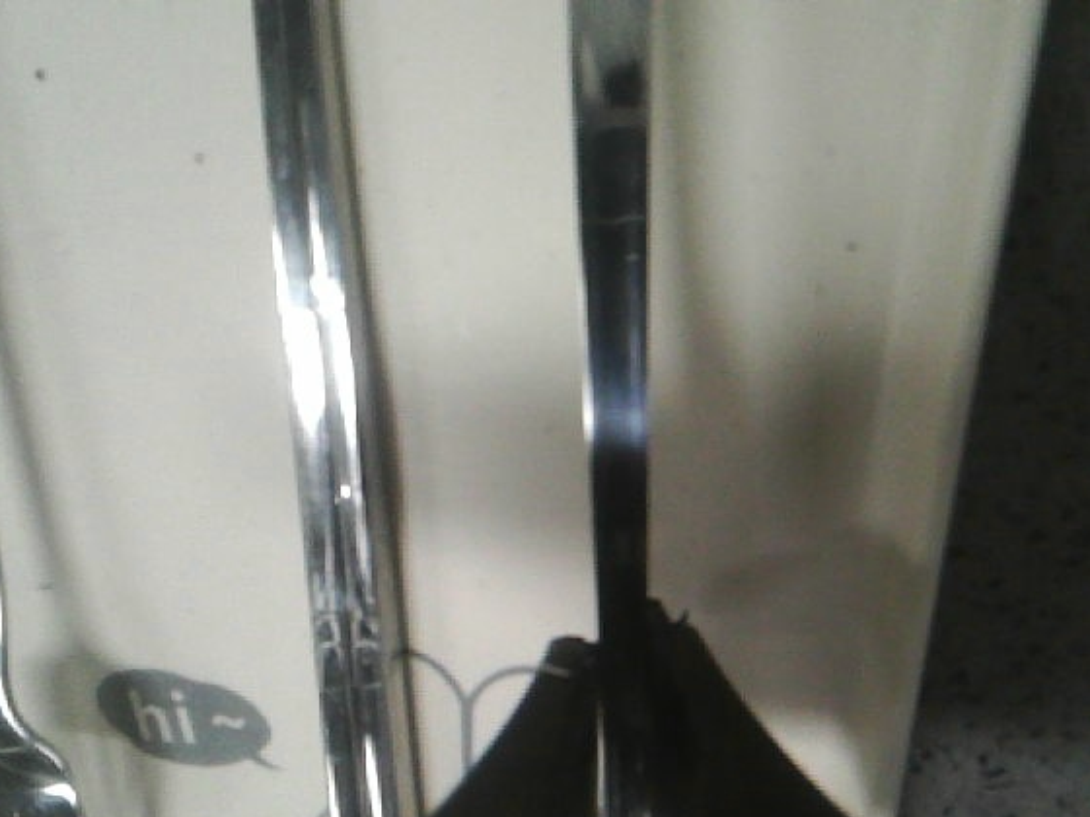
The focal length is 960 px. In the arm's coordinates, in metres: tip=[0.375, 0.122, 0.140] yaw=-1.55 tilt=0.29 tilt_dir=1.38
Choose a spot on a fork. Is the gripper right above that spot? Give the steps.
Fork: pixel (37, 812)
Going straight down, the gripper lands at: (638, 697)
Gap right in the picture ≈ -0.102 m
Gap up in the picture ≈ -0.036 m
Picture right, in the arm's axes = (cos(yaw), sin(yaw)) = (cos(-1.55), sin(-1.55)) = (0.021, -1.000)
Picture up, in the arm's axes = (-sin(yaw), cos(yaw)) = (1.000, 0.021)
Move = gap right * picture right + gap up * picture up = -0.102 * (0.021, -1.000) + (-0.036) * (1.000, 0.021) = (-0.038, 0.101) m
New position = tip + move = (0.375, 0.122) + (-0.038, 0.101) = (0.337, 0.223) m
Length of the move = sqrt((-0.038)^2 + 0.101^2) = 0.108 m
Lined up (within 0.02 m)? 0.108 >= 0.02, so no
